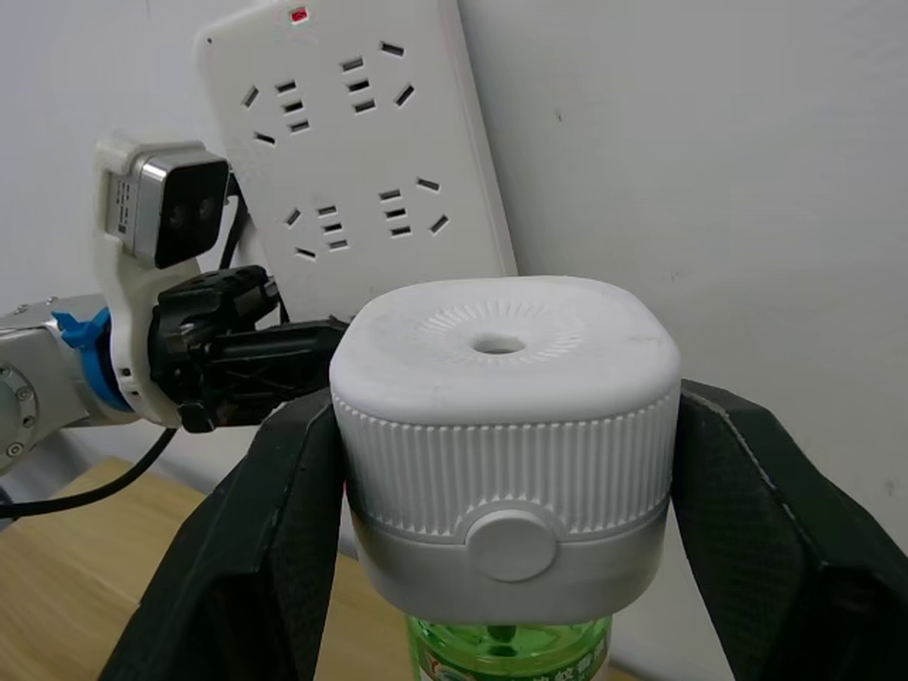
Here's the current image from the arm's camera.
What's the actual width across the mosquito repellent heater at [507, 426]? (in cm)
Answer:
Roughly 4.9 cm.
